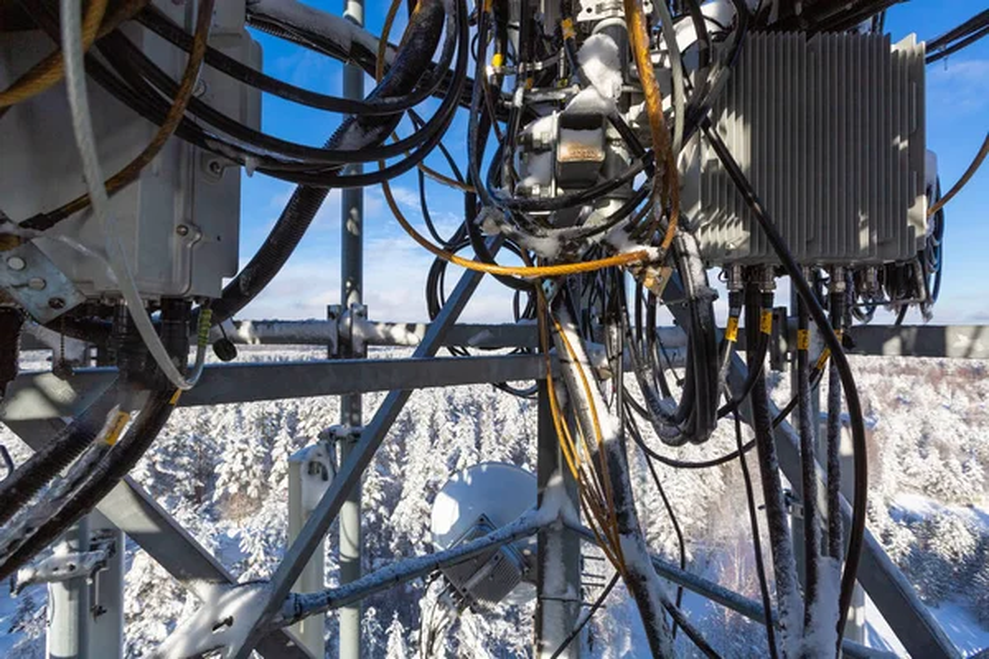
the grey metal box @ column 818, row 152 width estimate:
0.386 metres.
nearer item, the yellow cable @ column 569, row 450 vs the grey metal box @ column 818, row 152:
The grey metal box.
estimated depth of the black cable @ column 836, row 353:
0.940 metres.
